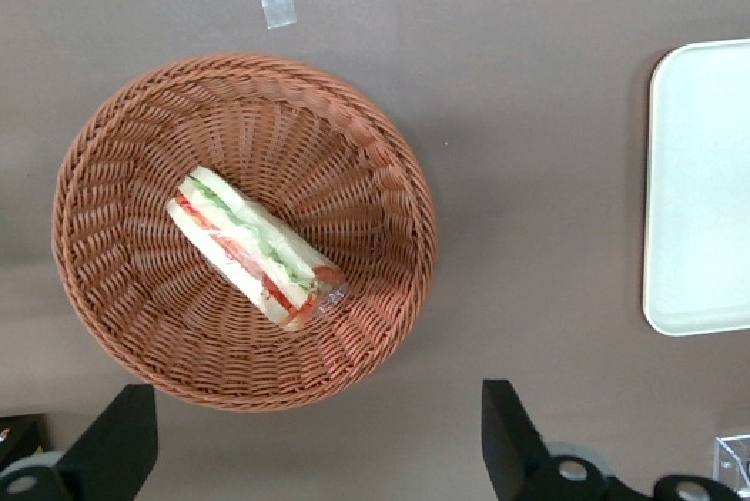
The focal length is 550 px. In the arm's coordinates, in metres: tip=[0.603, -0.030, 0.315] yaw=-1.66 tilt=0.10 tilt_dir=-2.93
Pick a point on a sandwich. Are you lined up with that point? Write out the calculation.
Sandwich: pixel (254, 247)
Going straight down, the gripper lands at: (328, 154)
Gap right in the image ≈ -0.052 m
Gap up in the image ≈ -0.049 m
Image right, in the arm's axes = (cos(yaw), sin(yaw)) = (cos(-1.66), sin(-1.66)) = (-0.089, -0.996)
Image up, in the arm's axes = (-sin(yaw), cos(yaw)) = (0.996, -0.089)
Move = gap right × image right + gap up × image up = -0.052 × (-0.089, -0.996) + (-0.049) × (0.996, -0.089) = (-0.044, 0.056) m
Goal = tip + move = (0.603, -0.030) + (-0.044, 0.056) = (0.559, 0.026) m
Distance to move = √((-0.044)² + 0.056²) = 0.071 m
Lined up (within 0.02 m)? 0.071 ≥ 0.02, so no
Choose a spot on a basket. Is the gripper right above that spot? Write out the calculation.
Basket: pixel (126, 266)
Going straight down, the gripper lands at: (328, 154)
Gap right in the image ≈ -0.174 m
Gap up in the image ≈ -0.094 m
Image right, in the arm's axes = (cos(yaw), sin(yaw)) = (cos(-1.66), sin(-1.66)) = (-0.089, -0.996)
Image up, in the arm's axes = (-sin(yaw), cos(yaw)) = (0.996, -0.089)
Move = gap right × image right + gap up × image up = -0.174 × (-0.089, -0.996) + (-0.094) × (0.996, -0.089) = (-0.078, 0.182) m
Goal = tip + move = (0.603, -0.030) + (-0.078, 0.182) = (0.525, 0.152) m
Distance to move = √((-0.078)² + 0.182²) = 0.198 m
Lined up (within 0.02 m)? 0.198 ≥ 0.02, so no
